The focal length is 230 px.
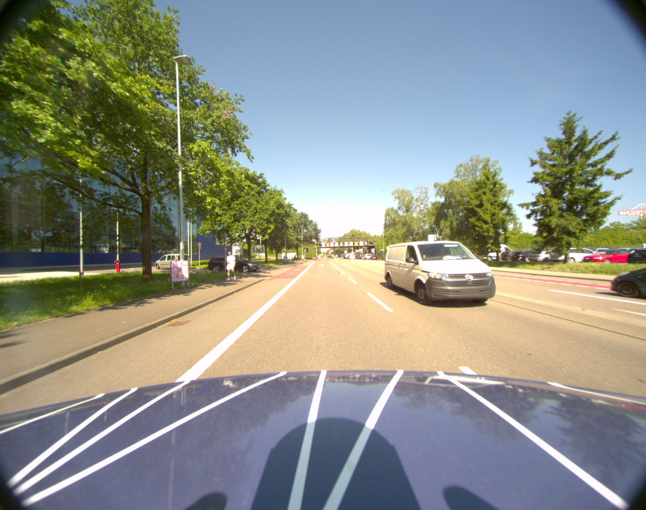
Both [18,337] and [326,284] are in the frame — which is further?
[326,284]

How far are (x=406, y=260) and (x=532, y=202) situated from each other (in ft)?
68.7

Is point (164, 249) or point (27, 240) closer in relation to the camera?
point (27, 240)

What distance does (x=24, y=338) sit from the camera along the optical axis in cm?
455

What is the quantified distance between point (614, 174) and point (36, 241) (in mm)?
79971

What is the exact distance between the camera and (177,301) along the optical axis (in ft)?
26.8

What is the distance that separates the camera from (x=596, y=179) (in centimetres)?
1847

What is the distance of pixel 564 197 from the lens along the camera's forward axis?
20.2m

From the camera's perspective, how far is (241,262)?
790 inches

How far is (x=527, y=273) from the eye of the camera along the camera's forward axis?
63.9 feet

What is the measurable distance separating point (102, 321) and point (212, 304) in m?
2.83

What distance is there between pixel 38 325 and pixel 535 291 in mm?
16280

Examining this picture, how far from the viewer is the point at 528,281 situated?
549 inches

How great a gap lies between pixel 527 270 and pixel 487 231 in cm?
725

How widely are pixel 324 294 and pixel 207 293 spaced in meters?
5.16

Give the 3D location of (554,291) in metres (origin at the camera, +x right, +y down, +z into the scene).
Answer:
(9.75, 1.46, 9.62)

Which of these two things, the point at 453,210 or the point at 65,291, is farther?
the point at 453,210

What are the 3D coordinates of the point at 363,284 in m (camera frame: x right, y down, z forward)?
(2.15, 1.47, 12.41)

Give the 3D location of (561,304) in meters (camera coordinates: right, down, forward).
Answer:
(7.42, 1.46, 7.08)

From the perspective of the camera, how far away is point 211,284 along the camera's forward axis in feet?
42.2

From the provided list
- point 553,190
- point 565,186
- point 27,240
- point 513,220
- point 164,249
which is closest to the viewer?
point 565,186

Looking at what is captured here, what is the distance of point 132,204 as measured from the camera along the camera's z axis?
39.6 ft

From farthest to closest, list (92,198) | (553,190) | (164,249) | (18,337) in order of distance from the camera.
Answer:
(164,249)
(553,190)
(92,198)
(18,337)
